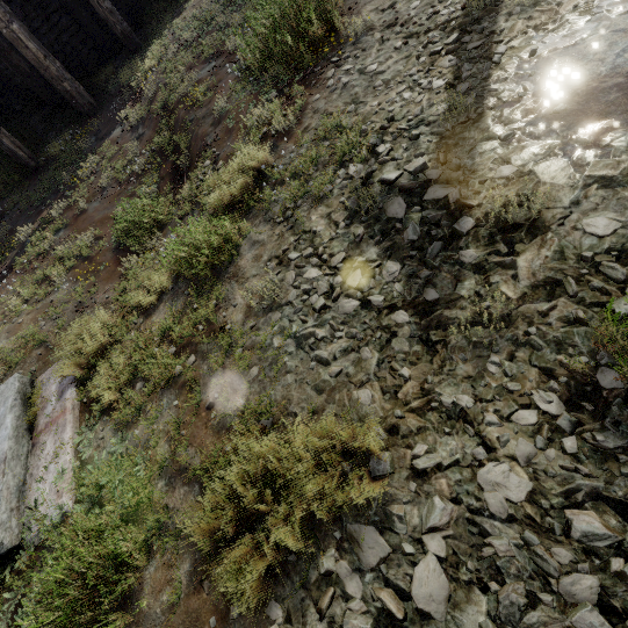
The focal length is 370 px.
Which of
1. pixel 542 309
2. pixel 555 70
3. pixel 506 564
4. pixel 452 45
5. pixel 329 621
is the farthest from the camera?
pixel 452 45

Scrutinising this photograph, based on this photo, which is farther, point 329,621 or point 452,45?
point 452,45

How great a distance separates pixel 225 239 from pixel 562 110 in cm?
350

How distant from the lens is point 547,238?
2.83 meters

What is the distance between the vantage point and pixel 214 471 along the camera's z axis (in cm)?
302

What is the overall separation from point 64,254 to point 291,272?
6.33 m

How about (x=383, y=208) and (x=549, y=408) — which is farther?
(x=383, y=208)

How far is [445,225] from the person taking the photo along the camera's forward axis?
10.8ft

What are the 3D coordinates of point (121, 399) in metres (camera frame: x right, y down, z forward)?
(-2.24, 1.00, 4.19)

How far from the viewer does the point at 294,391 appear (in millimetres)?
3165

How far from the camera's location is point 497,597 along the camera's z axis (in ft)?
6.46

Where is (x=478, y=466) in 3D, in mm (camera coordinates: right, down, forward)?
(1017, 948, 2322)

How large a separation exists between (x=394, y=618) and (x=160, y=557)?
6.39 feet

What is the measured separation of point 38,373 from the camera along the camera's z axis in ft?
18.3

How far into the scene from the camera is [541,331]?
2.54m

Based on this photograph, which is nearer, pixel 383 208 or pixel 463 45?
pixel 383 208

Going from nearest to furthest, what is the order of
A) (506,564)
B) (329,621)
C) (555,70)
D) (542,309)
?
(506,564) < (329,621) < (542,309) < (555,70)

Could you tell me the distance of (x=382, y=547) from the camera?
2.29 meters

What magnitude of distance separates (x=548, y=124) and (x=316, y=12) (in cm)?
448

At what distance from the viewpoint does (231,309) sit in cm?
402

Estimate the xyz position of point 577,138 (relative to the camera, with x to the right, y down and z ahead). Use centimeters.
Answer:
(211, -141, 312)

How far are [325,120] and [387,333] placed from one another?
3.01 m

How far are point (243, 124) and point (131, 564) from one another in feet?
19.3
